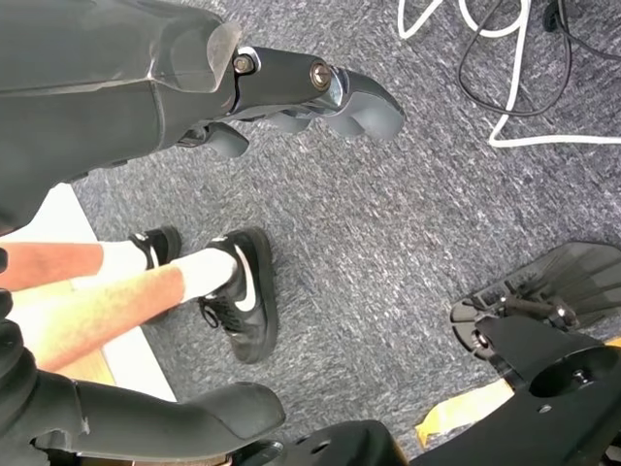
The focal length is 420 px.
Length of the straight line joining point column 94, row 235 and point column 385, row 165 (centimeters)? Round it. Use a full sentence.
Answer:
Taking depth into account, point column 94, row 235 and point column 385, row 165 are 96 centimeters apart.
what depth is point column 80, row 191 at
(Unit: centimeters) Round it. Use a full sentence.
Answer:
Seen from the camera, point column 80, row 191 lies at a depth of 123 centimeters.
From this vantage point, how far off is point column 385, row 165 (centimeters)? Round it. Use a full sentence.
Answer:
From the lens, point column 385, row 165 is about 67 centimeters away.
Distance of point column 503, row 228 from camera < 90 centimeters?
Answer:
yep
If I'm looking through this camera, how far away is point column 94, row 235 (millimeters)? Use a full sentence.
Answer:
The distance between the lens and point column 94, row 235 is 1230 millimeters.
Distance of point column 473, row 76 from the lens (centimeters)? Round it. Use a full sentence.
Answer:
In this image, the depth of point column 473, row 76 is roughly 57 centimeters.
